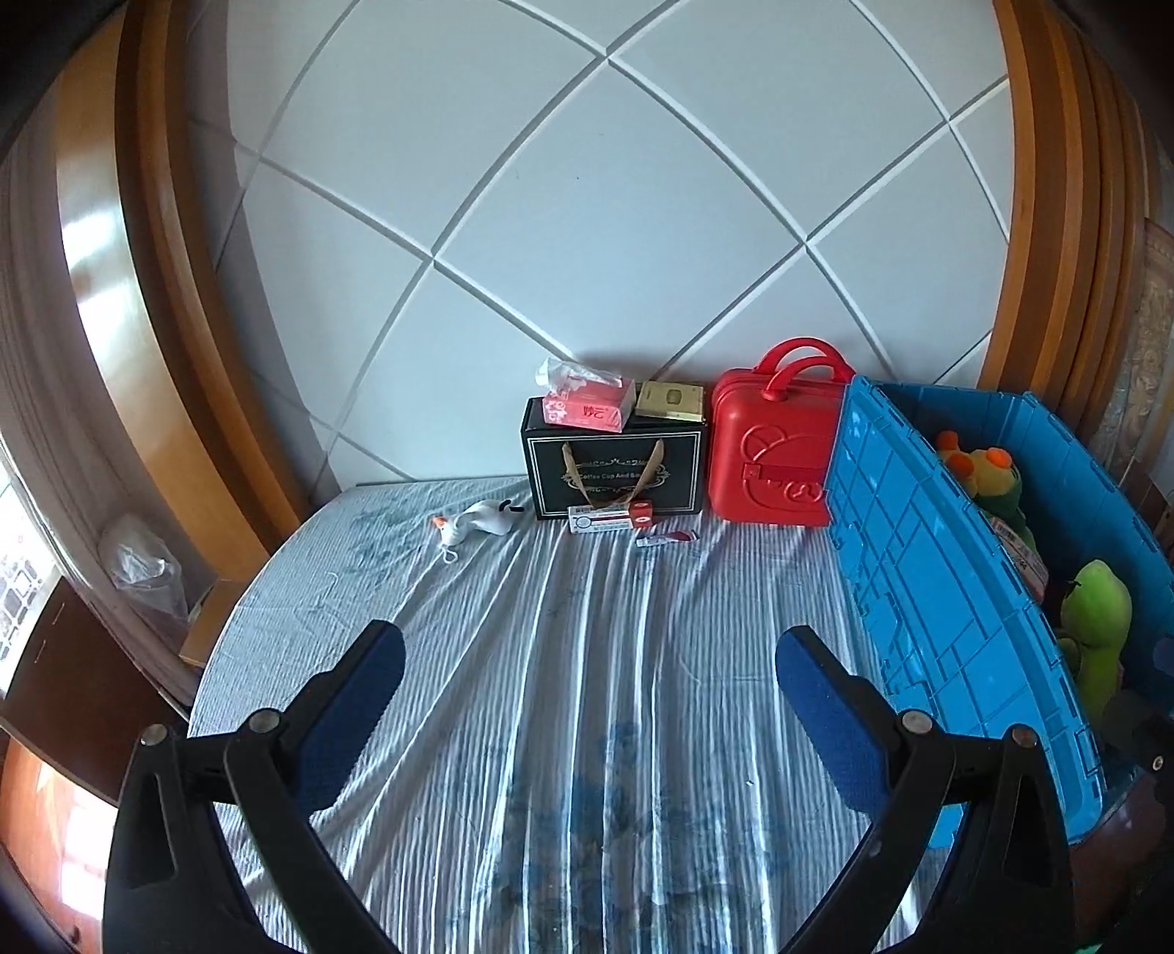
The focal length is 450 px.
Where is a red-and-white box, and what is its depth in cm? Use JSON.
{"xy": [596, 405], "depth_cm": 62.2}
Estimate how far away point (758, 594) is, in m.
0.629
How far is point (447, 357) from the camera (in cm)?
74.2
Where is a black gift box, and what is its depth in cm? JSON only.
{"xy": [609, 461], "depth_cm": 70.0}
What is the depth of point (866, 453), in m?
0.477
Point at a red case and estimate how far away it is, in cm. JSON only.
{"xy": [776, 422], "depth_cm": 59.5}
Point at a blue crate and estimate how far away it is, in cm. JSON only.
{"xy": [931, 564], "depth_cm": 34.5}
